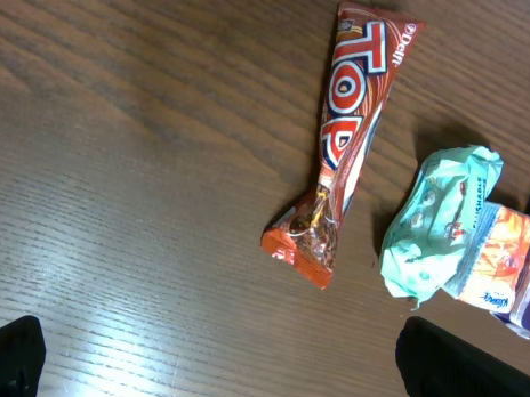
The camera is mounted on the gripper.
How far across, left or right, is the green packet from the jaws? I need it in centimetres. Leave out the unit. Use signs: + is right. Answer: 13.8
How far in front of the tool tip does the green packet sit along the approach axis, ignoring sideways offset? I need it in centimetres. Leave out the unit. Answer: 14.1
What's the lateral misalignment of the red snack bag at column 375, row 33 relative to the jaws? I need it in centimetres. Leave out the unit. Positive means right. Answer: 8.8
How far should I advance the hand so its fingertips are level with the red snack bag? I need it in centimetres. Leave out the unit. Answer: 16.2
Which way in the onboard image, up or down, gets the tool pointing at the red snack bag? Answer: up
